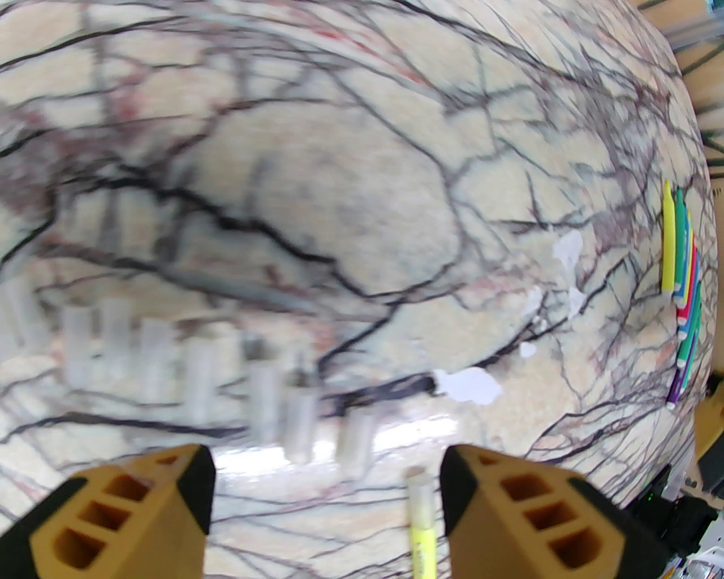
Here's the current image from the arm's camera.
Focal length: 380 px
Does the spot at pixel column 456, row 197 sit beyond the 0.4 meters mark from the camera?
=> No
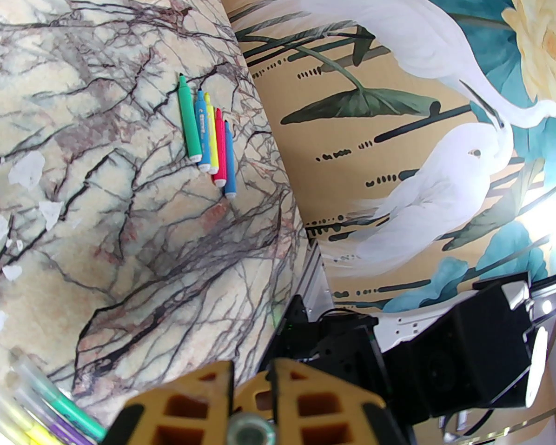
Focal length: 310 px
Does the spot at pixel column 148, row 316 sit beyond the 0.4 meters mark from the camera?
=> No
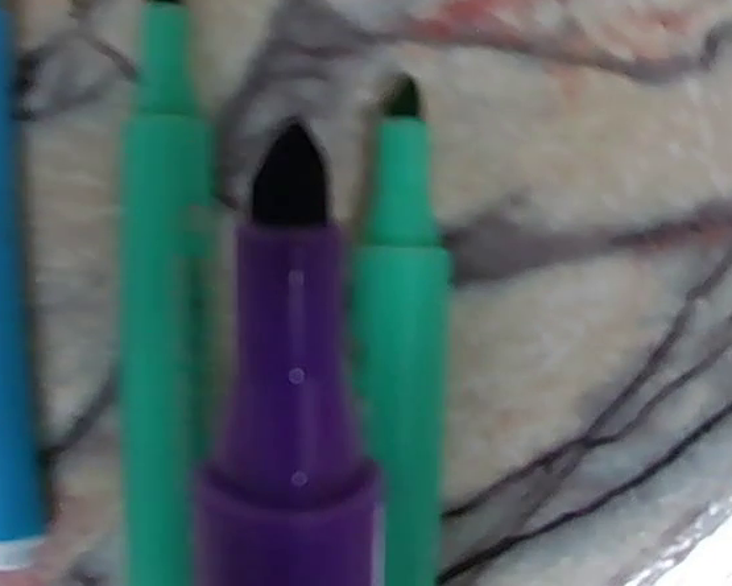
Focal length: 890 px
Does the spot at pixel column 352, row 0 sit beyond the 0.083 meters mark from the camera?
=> Yes
